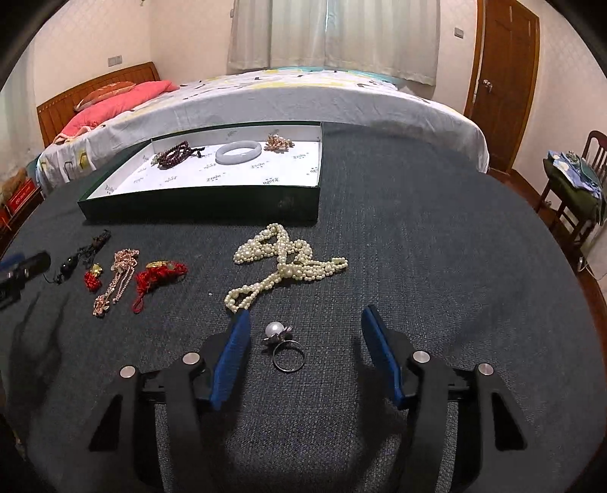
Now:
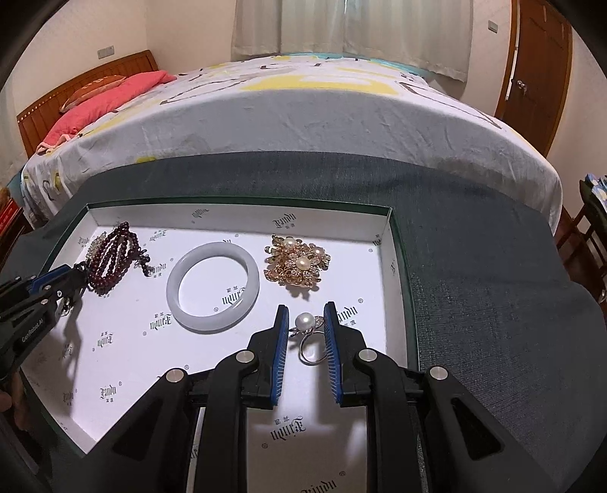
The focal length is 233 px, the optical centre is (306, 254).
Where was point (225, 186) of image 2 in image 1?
hidden
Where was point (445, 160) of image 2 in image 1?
[376, 122]
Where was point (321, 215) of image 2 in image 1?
[290, 128]
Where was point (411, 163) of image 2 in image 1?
[352, 124]
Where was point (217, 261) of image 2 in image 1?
[240, 149]
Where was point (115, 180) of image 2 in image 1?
hidden
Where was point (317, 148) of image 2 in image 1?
[293, 120]
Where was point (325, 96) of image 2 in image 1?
[298, 90]
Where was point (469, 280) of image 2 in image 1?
[373, 156]
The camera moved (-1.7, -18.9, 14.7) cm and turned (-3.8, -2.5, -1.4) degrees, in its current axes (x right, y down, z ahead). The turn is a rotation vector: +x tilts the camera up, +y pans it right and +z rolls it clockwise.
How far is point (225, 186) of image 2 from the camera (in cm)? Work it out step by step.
Match in image 1: hidden, so can't triangulate
Depth by eye ~ 24.5 cm
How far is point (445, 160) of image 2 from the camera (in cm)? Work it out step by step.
Match in image 1: (376, 122)
Lens distortion: too large to triangulate
Depth by eye ~ 27.4 cm
